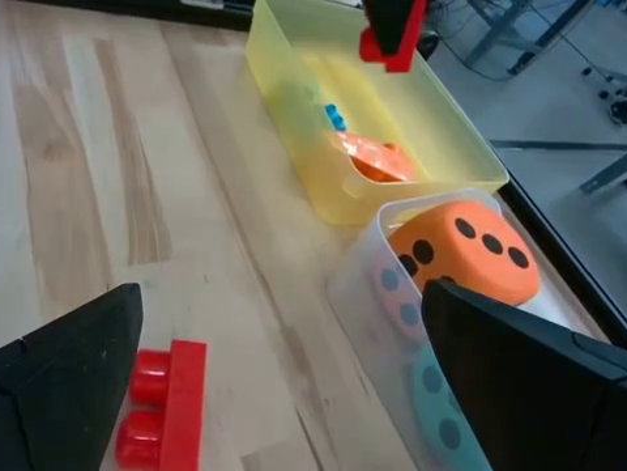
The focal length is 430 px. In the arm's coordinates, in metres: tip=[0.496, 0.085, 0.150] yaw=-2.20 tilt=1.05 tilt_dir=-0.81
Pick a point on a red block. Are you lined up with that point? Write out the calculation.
Red block: at (163, 401)
Spot straight below the gripper: (197, 424)
Offset right in the image ~ -0.017 m
Offset up in the image ~ 0.012 m
Image right, in the arm's axes = (cos(yaw), sin(yaw)) = (cos(-2.20), sin(-2.20)) = (-0.589, -0.808)
Image up, in the arm's axes = (-sin(yaw), cos(yaw)) = (0.808, -0.589)
Move = offset right * image right + offset up * image up = -0.017 * (-0.589, -0.808) + 0.012 * (0.808, -0.589) = (0.020, 0.007) m
Goal = tip + move = (0.496, 0.085) + (0.020, 0.007) = (0.516, 0.092) m
Length of the move = sqrt(0.020**2 + 0.007**2) = 0.021 m
Lined up (within 0.02 m)? 0.021 >= 0.02, so no
